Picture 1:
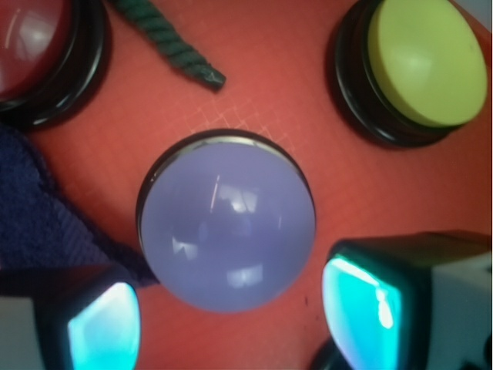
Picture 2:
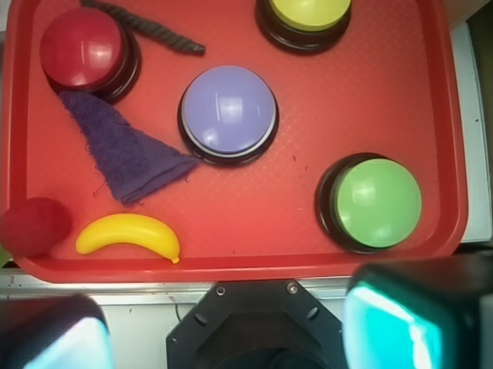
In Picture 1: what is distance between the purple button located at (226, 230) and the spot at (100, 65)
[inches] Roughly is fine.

4

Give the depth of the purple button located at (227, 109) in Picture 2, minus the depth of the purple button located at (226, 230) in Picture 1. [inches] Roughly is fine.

6

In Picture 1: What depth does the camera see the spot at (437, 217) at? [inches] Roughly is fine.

6

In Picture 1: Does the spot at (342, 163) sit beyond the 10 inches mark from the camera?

no

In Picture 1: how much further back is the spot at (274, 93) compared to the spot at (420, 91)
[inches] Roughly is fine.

1

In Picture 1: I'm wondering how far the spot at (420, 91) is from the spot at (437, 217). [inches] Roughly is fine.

3

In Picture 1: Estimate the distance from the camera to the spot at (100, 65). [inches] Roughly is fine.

5

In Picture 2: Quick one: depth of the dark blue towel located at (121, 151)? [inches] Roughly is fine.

10

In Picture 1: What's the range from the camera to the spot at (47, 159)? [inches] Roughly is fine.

5

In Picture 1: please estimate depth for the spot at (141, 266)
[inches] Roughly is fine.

5

